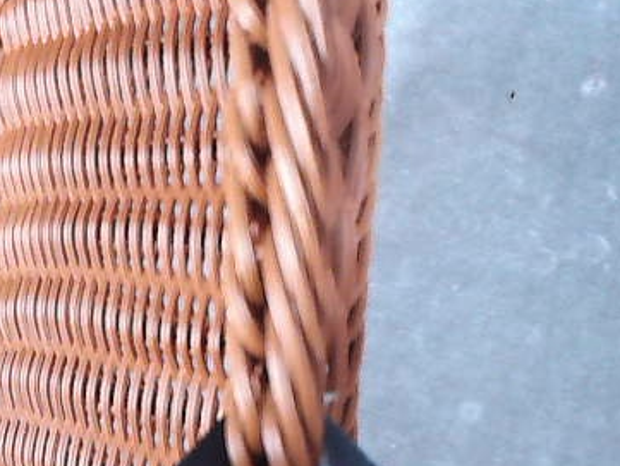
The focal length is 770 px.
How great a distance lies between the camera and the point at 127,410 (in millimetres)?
202

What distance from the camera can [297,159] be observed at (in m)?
0.107

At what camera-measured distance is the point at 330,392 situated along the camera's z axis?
0.409ft

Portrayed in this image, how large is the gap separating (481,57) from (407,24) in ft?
0.172

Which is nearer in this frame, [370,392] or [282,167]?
[282,167]

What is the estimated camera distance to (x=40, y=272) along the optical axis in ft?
0.751

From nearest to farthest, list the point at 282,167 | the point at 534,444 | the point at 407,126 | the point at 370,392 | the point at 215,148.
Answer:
the point at 282,167
the point at 215,148
the point at 534,444
the point at 370,392
the point at 407,126

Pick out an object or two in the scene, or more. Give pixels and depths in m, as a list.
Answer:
- basket (66,214): 0.225 m

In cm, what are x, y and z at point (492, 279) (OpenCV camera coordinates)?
(9.1, 2.3, 38.8)

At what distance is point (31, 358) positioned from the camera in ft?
0.748

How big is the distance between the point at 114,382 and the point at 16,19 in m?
0.118

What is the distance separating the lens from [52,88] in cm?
23.2

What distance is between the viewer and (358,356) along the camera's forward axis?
0.142m

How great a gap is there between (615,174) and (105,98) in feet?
0.883

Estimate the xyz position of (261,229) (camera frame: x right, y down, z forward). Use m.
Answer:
(-0.007, 0.000, 0.110)

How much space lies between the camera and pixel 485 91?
0.433 metres

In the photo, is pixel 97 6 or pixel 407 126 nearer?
pixel 97 6

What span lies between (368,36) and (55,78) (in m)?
0.134
